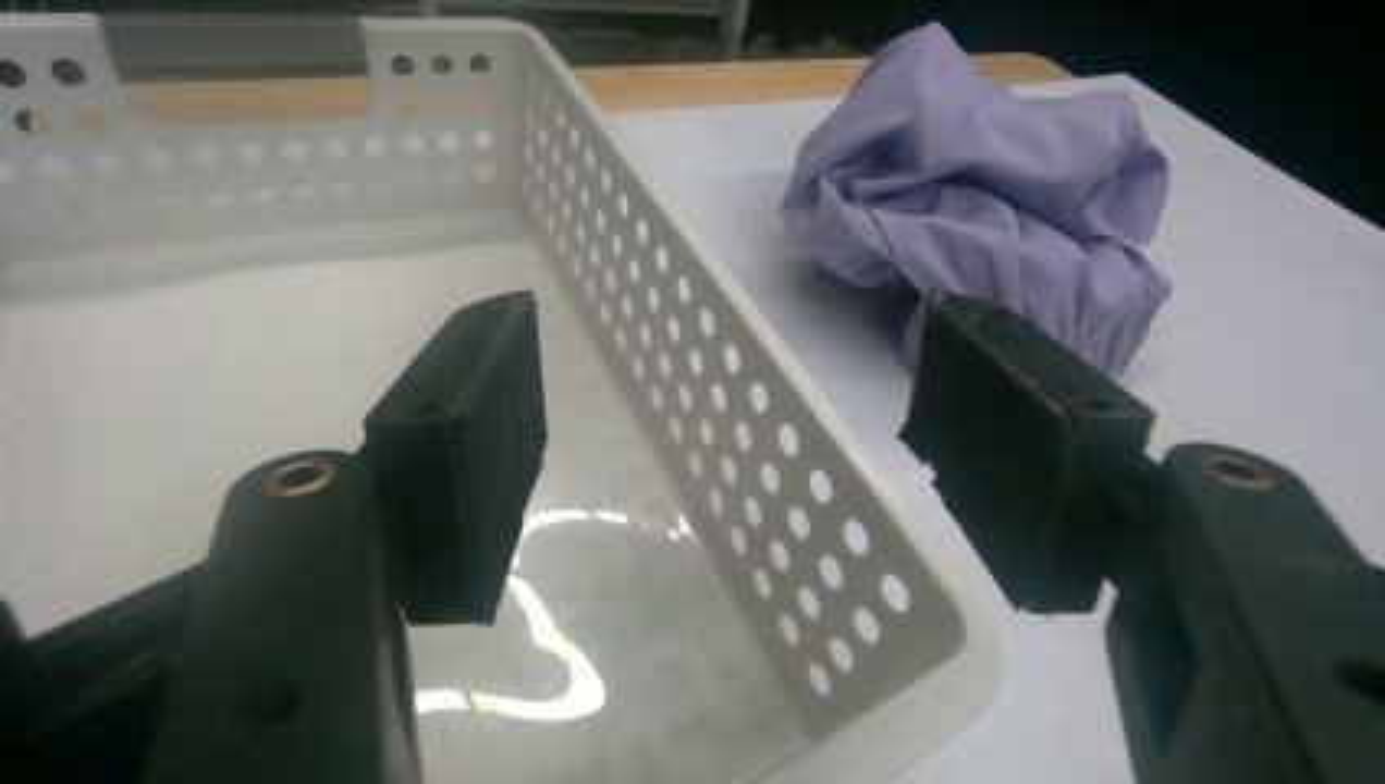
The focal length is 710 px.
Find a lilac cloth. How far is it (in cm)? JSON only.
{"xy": [975, 191], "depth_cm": 28.6}
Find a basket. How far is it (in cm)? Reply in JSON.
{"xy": [743, 635], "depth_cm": 21.5}
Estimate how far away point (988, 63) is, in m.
0.650
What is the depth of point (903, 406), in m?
0.297
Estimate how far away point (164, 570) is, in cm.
19.8
